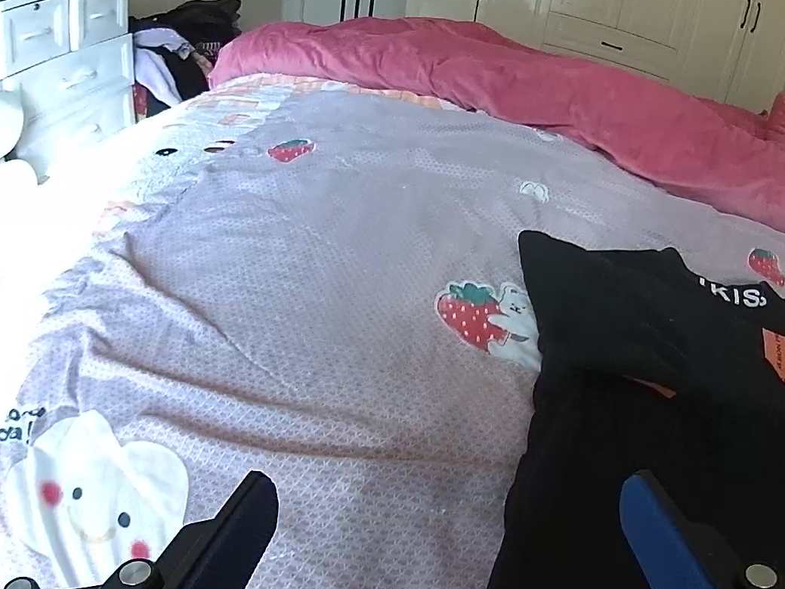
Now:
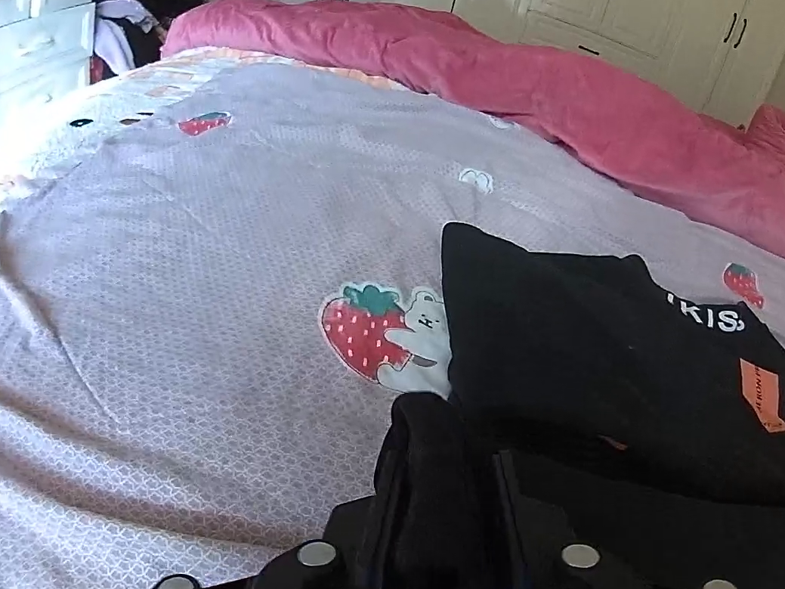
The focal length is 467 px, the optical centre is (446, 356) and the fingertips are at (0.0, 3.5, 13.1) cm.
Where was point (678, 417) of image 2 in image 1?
[710, 372]
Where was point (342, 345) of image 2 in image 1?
[459, 328]
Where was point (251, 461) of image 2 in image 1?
[410, 410]
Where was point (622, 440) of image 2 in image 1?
[672, 388]
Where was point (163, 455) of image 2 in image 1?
[342, 410]
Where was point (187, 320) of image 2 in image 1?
[333, 315]
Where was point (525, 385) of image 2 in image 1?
[598, 351]
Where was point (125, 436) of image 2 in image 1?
[306, 400]
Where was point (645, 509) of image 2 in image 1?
[690, 435]
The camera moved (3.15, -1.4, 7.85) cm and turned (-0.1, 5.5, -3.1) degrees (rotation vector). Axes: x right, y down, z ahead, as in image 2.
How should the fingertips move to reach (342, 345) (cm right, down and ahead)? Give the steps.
In image 1: (459, 328)
Lens distortion: small
With the camera's turn undone = (459, 328) rotated by (0.1, -5.5, 3.1) degrees = (416, 327)
Parallax in x = 416 − 342 = 74 px
Pixels from centre = 416 − 446 = -30 px
Depth = (focal length × move right − pixels from centre × move ahead) / parallax = (467 × 3.15 − (-30) × 7.85) / 74 = (1471.05 − (-235.5)) / 74 = 1706.55 / 74 = 23.1 cm
Right of the camera = (x − centre x) × depth / focal length = (342 − 446) × 23.1 / 467 = -5.1 cm
Down from the camera = (y − centre y) × depth / focal length = (345 − 356) × 23.1 / 467 = -0.5 cm
From the fingertips = (right, down, depth) − fingertips = (-5.1, -0.5, 23.1) − (0.0, 3.5, 13.1) = (-5.1, -4.0, 10.0) cm
Between the fingers? no
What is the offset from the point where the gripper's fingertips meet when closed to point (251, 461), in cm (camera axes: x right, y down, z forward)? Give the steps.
In image 1: (410, 410)
Lens distortion: too large to triangulate
Depth ≈ 16.5 cm
Right of the camera ≈ -7.5 cm
Down from the camera ≈ 4.0 cm
From the fingertips = (right, down, depth) − fingertips = (-7.5, 4.0, 16.5) − (0.0, 3.5, 13.1) = (-7.5, 0.5, 3.4) cm
Between the fingers? no
